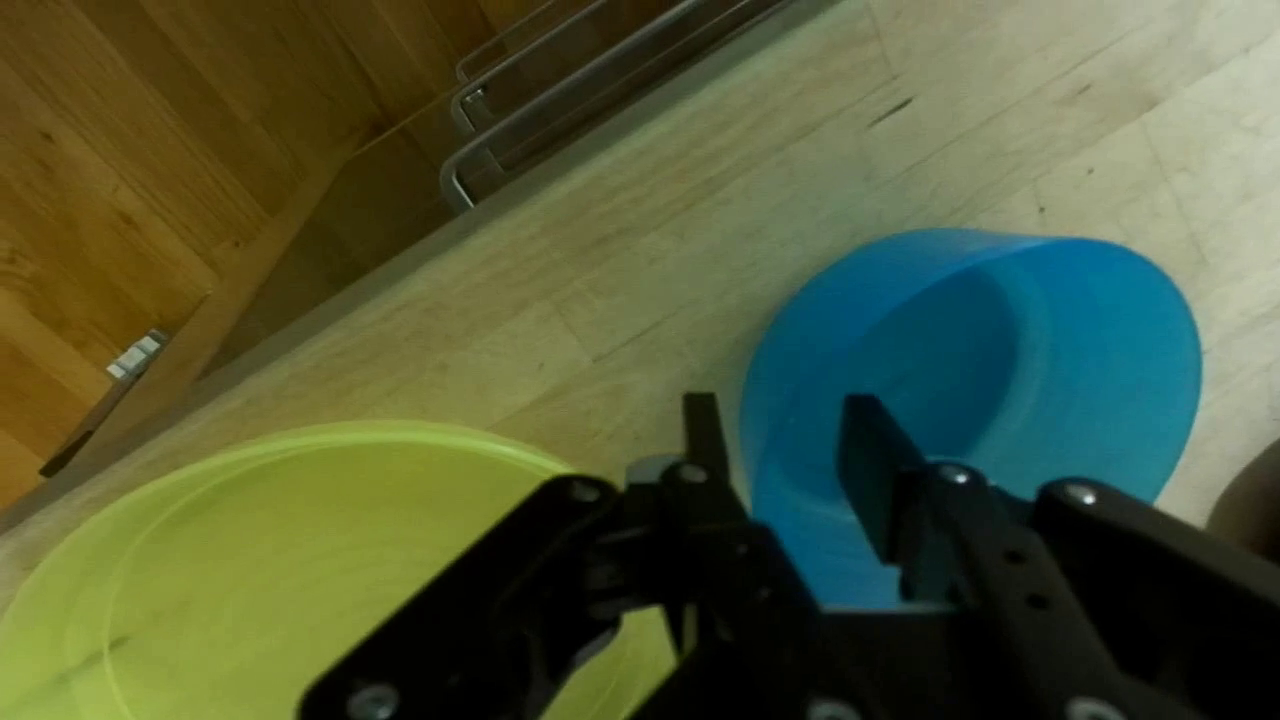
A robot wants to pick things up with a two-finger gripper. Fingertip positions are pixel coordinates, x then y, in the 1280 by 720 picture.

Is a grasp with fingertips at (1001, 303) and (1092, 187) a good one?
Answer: Yes

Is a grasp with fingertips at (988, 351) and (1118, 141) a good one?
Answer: Yes

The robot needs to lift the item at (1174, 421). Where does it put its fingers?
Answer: [[995, 303], [1076, 177]]

